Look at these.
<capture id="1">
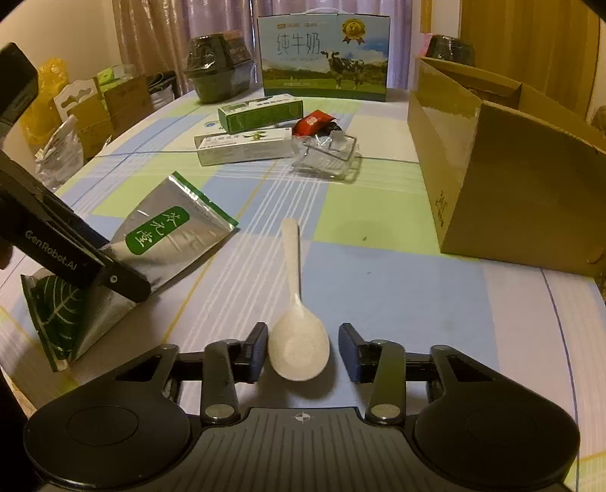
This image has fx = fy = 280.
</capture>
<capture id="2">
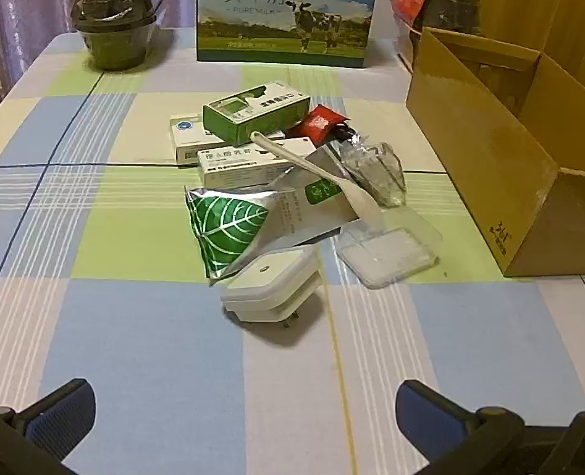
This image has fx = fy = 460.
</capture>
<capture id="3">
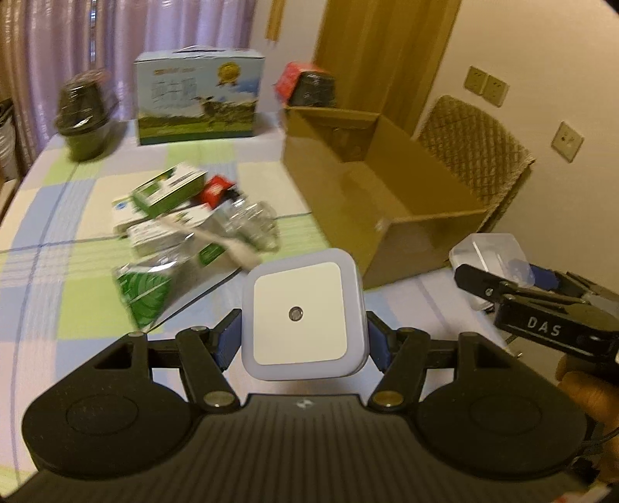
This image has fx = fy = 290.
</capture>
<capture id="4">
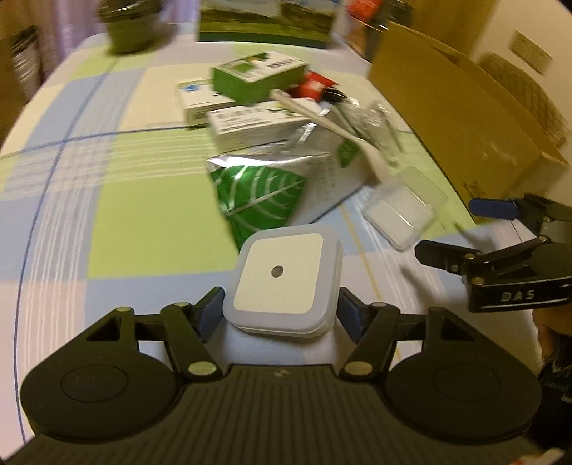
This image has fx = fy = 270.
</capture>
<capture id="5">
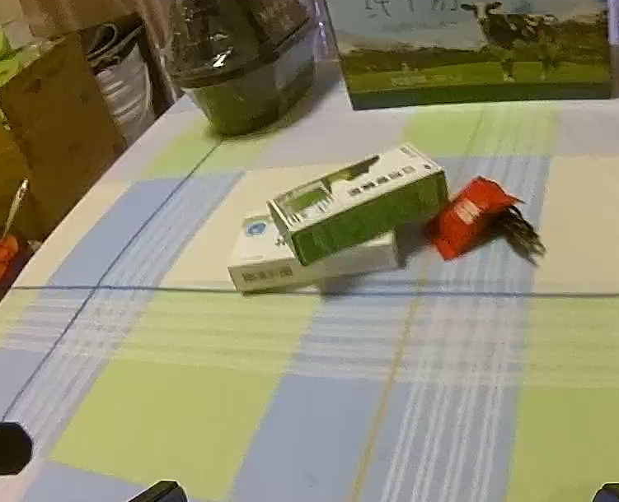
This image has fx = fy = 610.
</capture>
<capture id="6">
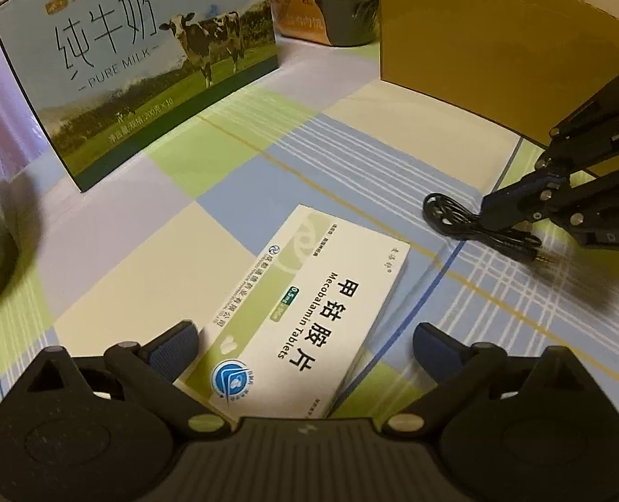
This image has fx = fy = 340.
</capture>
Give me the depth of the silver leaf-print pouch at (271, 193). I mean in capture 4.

18.8 centimetres.

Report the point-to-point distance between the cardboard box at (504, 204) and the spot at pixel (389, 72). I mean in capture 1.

142.0 centimetres.

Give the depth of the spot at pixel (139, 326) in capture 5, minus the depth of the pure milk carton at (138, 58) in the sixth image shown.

22.3 centimetres.

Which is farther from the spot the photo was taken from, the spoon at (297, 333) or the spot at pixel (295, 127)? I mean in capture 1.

The spot at pixel (295, 127).

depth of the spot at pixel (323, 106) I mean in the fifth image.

69.5 centimetres.

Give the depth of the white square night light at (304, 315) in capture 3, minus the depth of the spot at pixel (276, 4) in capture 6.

-26.3 centimetres.

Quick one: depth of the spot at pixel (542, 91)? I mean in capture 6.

22.2 centimetres.

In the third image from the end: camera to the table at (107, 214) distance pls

18.9 centimetres.

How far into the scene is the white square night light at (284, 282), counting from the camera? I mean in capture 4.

13.5 centimetres.

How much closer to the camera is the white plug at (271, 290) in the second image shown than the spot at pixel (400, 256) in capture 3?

5.5 centimetres.

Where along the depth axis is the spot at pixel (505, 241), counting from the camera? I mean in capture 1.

19.1 centimetres.

